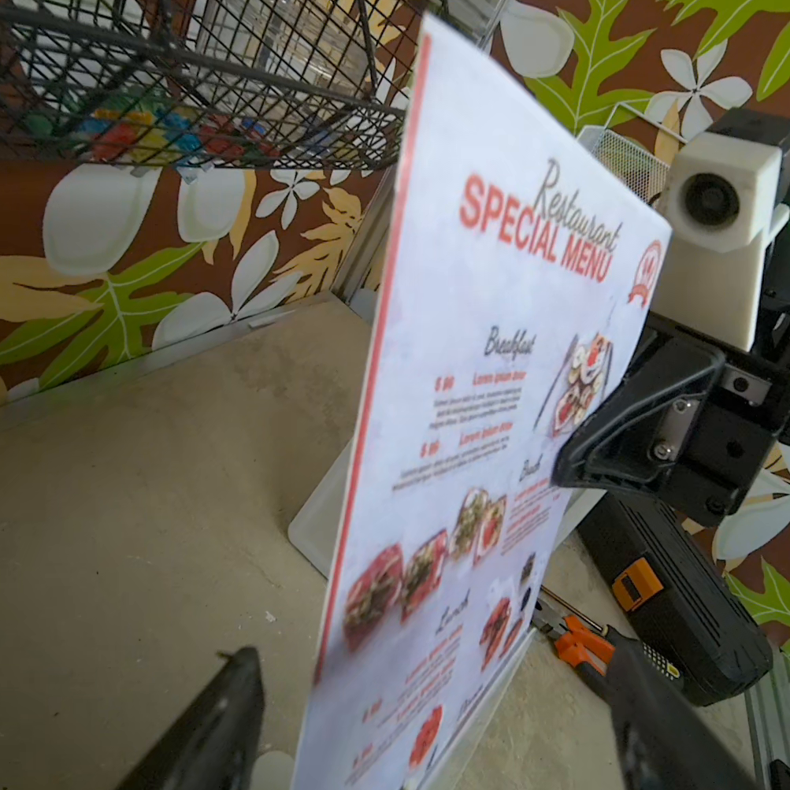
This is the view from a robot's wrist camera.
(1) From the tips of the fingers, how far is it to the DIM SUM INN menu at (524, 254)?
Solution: About 7.6 cm.
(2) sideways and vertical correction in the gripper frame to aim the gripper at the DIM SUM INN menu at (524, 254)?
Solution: Right: 1.6 cm, up: 6.0 cm.
